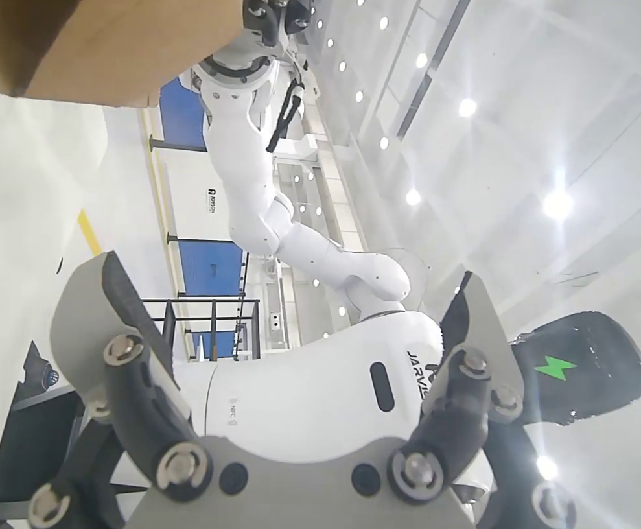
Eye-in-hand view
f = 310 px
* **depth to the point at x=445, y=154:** 5.06 metres
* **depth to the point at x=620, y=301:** 3.40 metres
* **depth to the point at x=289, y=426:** 0.44 metres
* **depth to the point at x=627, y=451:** 2.93 metres
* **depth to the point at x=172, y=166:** 3.36 metres
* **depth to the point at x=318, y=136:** 7.29 metres
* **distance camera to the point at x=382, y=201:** 6.22 metres
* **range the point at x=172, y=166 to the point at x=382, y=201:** 4.07 metres
